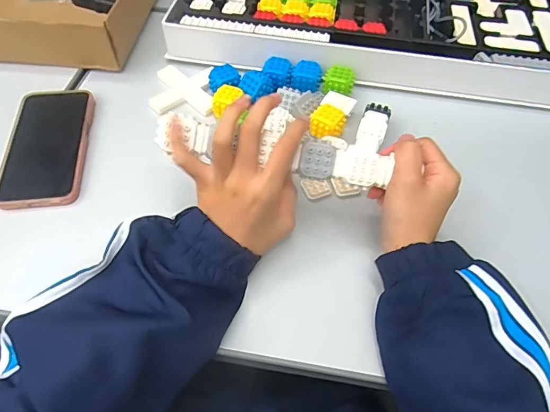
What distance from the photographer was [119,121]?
0.499 meters

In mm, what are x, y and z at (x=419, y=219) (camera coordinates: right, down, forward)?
(119, 11, 336)

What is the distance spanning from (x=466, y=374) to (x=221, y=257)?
20.4 centimetres

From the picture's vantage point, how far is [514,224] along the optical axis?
47.9 cm

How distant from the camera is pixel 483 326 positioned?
308 mm

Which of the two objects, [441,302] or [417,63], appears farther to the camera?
[417,63]

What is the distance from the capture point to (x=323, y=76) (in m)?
0.519

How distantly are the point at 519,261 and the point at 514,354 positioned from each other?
19.7cm

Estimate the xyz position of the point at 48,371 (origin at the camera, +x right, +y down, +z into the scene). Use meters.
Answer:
(-0.157, 0.115, 0.283)

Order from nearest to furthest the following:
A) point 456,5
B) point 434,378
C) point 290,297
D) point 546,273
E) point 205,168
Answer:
1. point 434,378
2. point 205,168
3. point 290,297
4. point 546,273
5. point 456,5

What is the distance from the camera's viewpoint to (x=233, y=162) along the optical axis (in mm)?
333

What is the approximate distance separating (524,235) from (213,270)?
364 millimetres

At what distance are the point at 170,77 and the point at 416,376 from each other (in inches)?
17.69

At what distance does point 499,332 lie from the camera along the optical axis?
12.38 inches

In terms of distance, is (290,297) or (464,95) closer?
(290,297)

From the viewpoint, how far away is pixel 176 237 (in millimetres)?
357

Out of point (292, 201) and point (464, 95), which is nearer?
point (292, 201)

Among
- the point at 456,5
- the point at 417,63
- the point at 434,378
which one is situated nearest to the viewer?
the point at 434,378

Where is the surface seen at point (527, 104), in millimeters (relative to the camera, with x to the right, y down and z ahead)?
(327, -132, 528)

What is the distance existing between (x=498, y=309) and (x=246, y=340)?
208 mm

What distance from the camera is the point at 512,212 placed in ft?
1.585

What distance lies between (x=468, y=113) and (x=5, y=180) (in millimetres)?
547

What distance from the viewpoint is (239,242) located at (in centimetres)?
34.8
